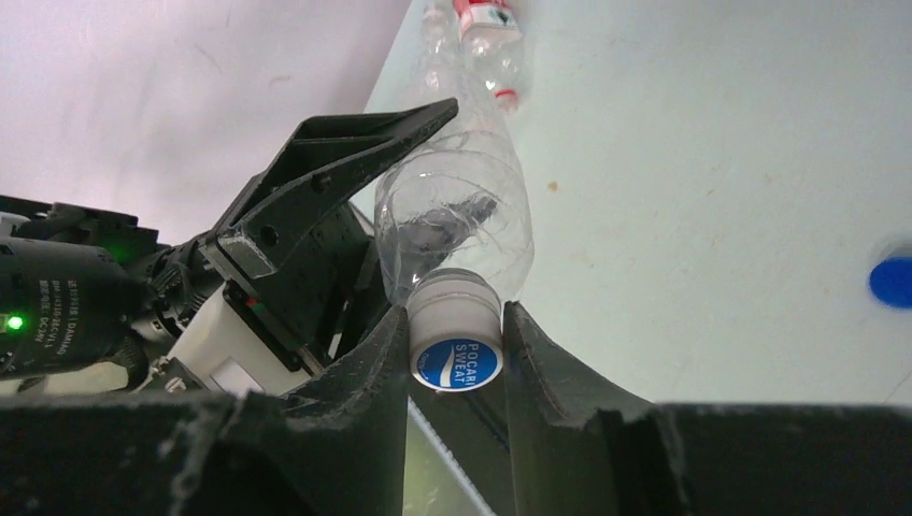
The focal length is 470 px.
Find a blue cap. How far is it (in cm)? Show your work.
Location: (891, 274)
Edges: (890, 258), (890, 305)
Span in pixels = 305 − 258 = 47 px
Actual span ≈ 2.8 cm
Depth = focal length × actual span / span in pixels = 470 × 2.8 / 47 = 28.0 cm
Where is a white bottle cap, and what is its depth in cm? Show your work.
Location: (454, 303)
Edges: (450, 269), (459, 392)
Span in pixels = √((459 − 450)² + (392 − 269)²) = 123 px
Actual span ≈ 3.8 cm
Depth = focal length × actual span / span in pixels = 470 × 3.8 / 123 = 14.5 cm
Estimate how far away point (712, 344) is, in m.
0.33
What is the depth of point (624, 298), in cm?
38.2
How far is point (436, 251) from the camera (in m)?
0.17
